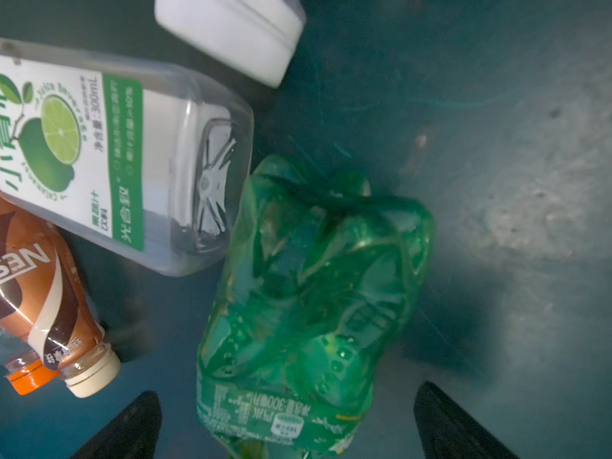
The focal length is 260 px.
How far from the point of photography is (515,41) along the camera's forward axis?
8.2 cm

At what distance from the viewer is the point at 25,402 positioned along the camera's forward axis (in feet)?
0.922

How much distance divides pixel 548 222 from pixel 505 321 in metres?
0.034

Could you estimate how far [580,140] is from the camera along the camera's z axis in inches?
3.25

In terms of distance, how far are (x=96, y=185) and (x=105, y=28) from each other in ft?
0.278

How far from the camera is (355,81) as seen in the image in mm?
95

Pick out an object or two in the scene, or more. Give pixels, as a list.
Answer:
- green bottle (314,285)

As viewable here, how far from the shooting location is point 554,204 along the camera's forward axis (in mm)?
87

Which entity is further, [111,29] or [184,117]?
[111,29]

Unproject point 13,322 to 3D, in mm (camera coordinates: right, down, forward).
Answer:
(-167, 49, 128)

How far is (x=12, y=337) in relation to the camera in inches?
5.50

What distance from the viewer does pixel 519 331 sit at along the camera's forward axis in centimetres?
9.7

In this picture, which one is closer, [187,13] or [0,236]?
[187,13]

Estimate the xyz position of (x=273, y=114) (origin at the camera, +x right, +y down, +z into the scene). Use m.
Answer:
(-0.014, -0.043, 0.106)

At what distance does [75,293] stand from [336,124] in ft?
0.603

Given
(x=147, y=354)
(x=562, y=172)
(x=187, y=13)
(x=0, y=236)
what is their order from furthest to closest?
(x=147, y=354), (x=0, y=236), (x=562, y=172), (x=187, y=13)

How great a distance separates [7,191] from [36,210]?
1.7 centimetres

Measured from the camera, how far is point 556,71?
0.081 meters
